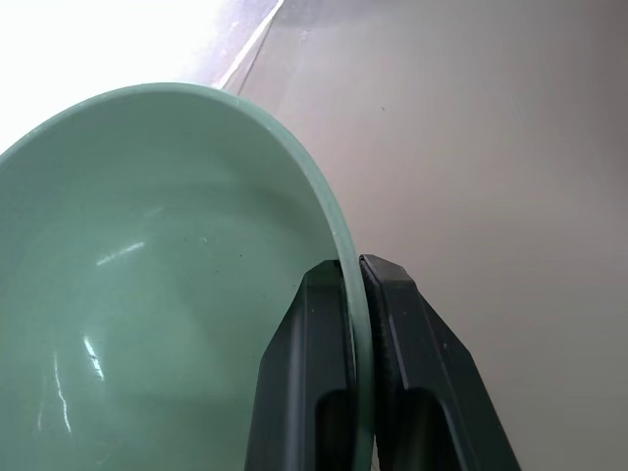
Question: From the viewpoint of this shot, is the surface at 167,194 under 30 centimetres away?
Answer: Yes.

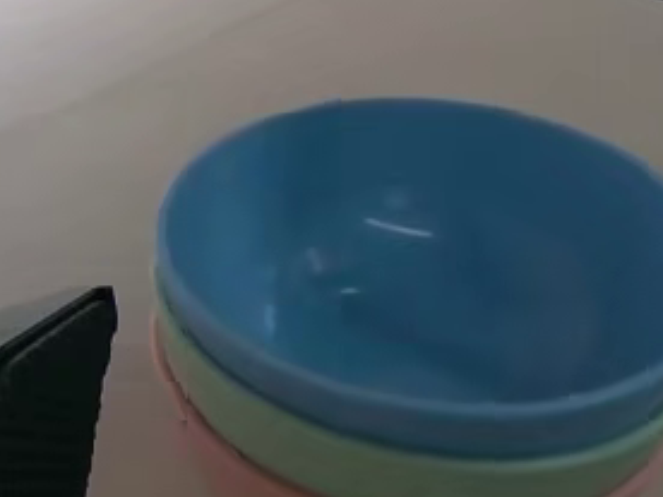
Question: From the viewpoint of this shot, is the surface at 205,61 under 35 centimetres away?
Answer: No.

